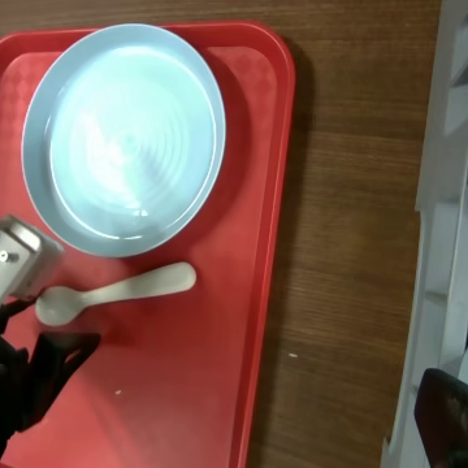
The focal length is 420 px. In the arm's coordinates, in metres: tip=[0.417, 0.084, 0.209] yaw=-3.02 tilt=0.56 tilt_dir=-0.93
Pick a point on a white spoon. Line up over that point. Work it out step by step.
White spoon: at (60, 303)
Going straight down, the gripper lands at: (304, 297)
Error right in the picture ≈ -0.201 m
Error up in the picture ≈ -0.013 m
Picture right, in the arm's axes = (cos(yaw), sin(yaw)) = (cos(-3.02), sin(-3.02)) = (-0.993, -0.121)
Picture up, in the arm's axes = (-sin(yaw), cos(yaw)) = (0.121, -0.993)
Move = error right · picture right + error up · picture up = -0.201 · (-0.993, -0.121) + (-0.013) · (0.121, -0.993) = (0.198, 0.037) m
Target = tip + move = (0.417, 0.084) + (0.198, 0.037) = (0.615, 0.121) m
Length of the move = √(0.198² + 0.037²) = 0.201 m
Already lined up (within 0.02 m)? 0.201 ≥ 0.02, so no
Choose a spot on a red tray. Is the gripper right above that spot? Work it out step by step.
Red tray: at (154, 407)
Going straight down, the gripper lands at: (304, 297)
Error right in the picture ≈ -0.117 m
Error up in the picture ≈ -0.092 m
Picture right, in the arm's axes = (cos(yaw), sin(yaw)) = (cos(-3.02), sin(-3.02)) = (-0.993, -0.121)
Picture up, in the arm's axes = (-sin(yaw), cos(yaw)) = (0.121, -0.993)
Move = error right · picture right + error up · picture up = -0.117 · (-0.993, -0.121) + (-0.092) · (0.121, -0.993) = (0.105, 0.106) m
Target = tip + move = (0.417, 0.084) + (0.105, 0.106) = (0.522, 0.190) m
Length of the move = √(0.105² + 0.106²) = 0.149 m
Lined up (within 0.02 m)? 0.149 ≥ 0.02, so no
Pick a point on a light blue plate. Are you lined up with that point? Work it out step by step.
Light blue plate: at (124, 134)
Going straight down, the gripper lands at: (304, 297)
Error right in the picture ≈ -0.145 m
Error up in the picture ≈ 0.129 m
Picture right, in the arm's axes = (cos(yaw), sin(yaw)) = (cos(-3.02), sin(-3.02)) = (-0.993, -0.121)
Picture up, in the arm's axes = (-sin(yaw), cos(yaw)) = (0.121, -0.993)
Move = error right · picture right + error up · picture up = -0.145 · (-0.993, -0.121) + 0.129 · (0.121, -0.993) = (0.160, -0.111) m
Target = tip + move = (0.417, 0.084) + (0.160, -0.111) = (0.577, -0.027) m
Length of the move = √(0.160² + (-0.111)²) = 0.195 m
Lined up (within 0.02 m)? 0.195 ≥ 0.02, so no
